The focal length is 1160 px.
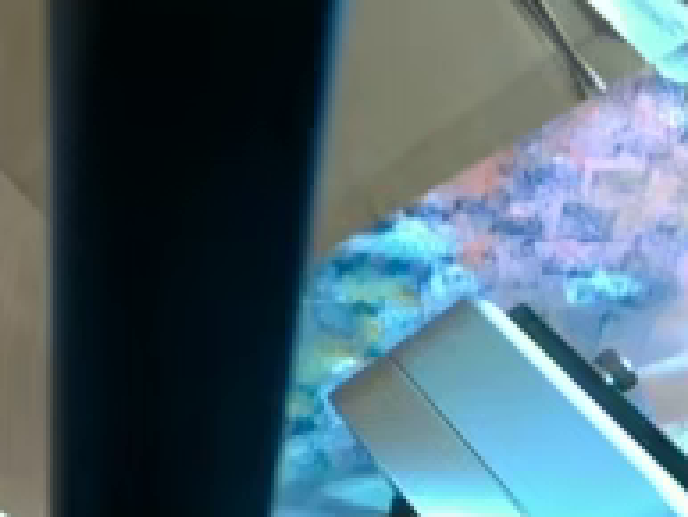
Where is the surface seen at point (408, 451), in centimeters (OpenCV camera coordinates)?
(0.7, 2.2, 14.1)

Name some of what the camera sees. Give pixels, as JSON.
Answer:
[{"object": "phone", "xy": [215, 94]}]

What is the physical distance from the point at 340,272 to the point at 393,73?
0.687 ft

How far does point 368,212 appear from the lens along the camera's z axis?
3.469 ft

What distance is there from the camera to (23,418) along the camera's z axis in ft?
2.65

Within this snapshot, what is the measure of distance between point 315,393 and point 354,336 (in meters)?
0.08

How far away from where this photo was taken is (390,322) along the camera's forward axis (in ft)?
3.74

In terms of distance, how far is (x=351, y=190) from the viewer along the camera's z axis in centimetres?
104.3

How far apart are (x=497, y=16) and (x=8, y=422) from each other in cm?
50.4

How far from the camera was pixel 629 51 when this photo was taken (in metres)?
1.00

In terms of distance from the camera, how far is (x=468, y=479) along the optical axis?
0.452 ft

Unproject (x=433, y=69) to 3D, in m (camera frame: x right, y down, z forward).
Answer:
(0.069, -0.157, 0.990)

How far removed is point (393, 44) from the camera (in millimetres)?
974

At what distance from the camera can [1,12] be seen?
35.83 inches
